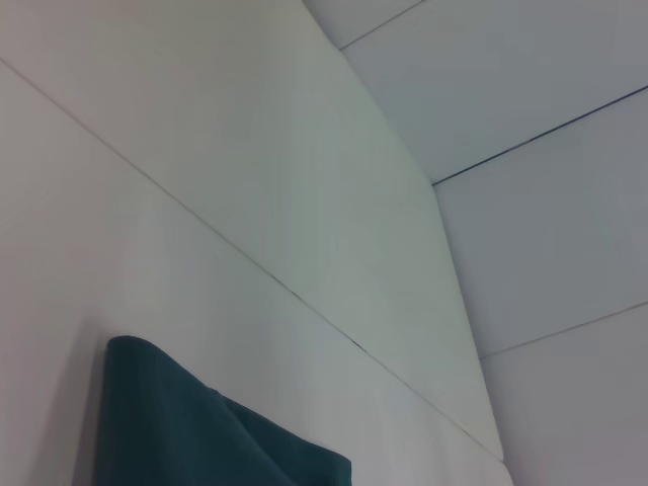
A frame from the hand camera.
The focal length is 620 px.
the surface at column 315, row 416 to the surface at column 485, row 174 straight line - 86.5 centimetres
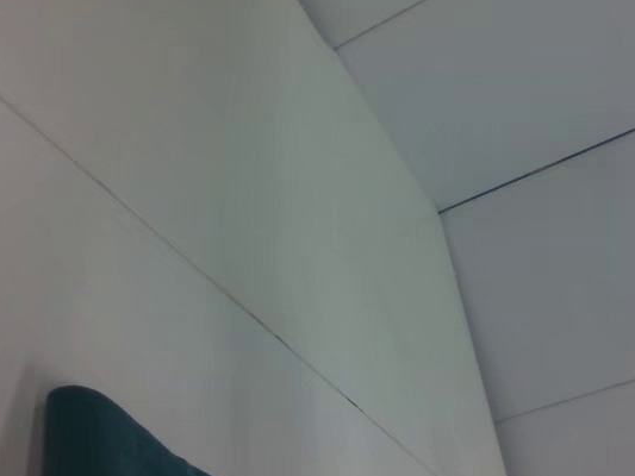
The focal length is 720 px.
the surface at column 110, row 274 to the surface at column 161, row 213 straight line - 7.5 centimetres
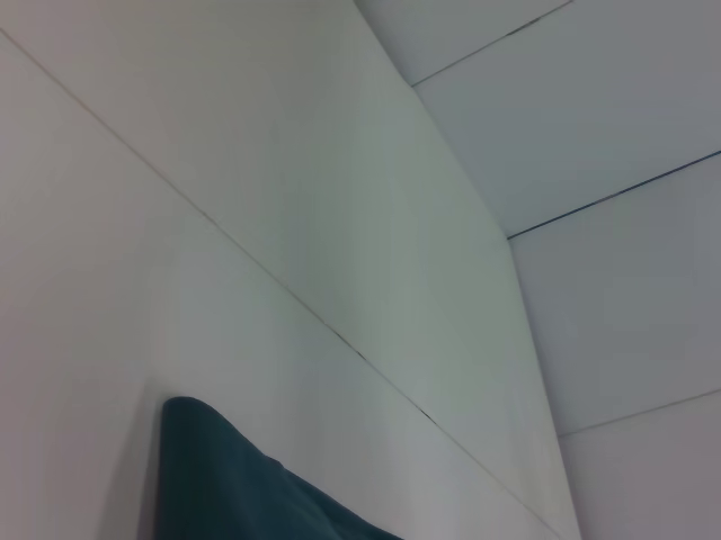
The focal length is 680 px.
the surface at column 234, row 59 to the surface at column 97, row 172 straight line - 22.0 centimetres
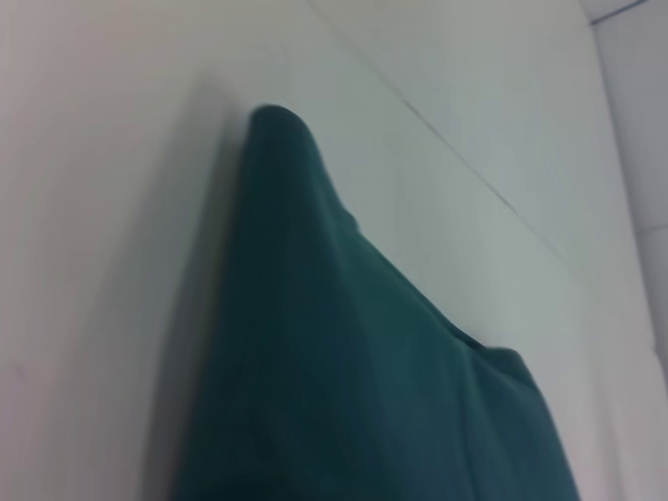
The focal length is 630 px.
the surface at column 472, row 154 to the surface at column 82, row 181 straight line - 34.0 centimetres
